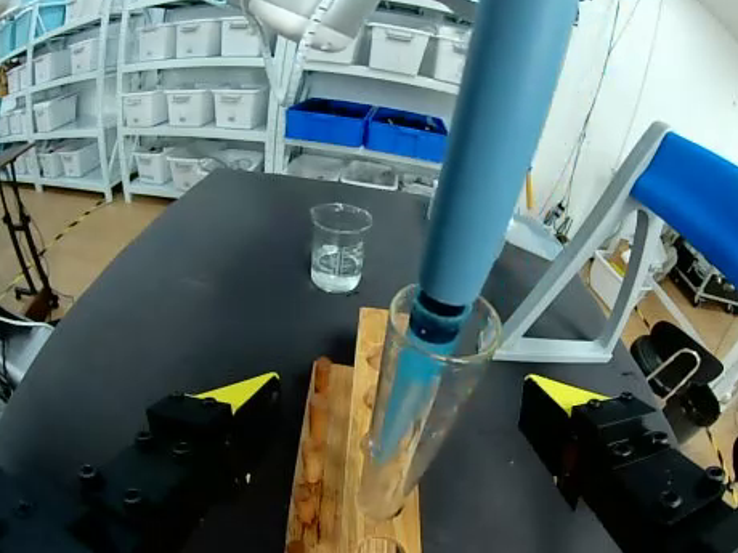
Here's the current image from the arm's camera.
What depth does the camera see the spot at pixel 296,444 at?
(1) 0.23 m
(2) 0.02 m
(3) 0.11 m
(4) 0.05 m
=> 1
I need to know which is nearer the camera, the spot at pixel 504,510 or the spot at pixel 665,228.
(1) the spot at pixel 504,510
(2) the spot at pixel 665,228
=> 1
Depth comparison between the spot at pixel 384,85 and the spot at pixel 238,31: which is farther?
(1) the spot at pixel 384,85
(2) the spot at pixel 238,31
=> 1
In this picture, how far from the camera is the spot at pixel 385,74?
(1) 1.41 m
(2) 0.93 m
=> 1
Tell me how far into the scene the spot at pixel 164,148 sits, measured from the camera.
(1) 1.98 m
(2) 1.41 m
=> 1
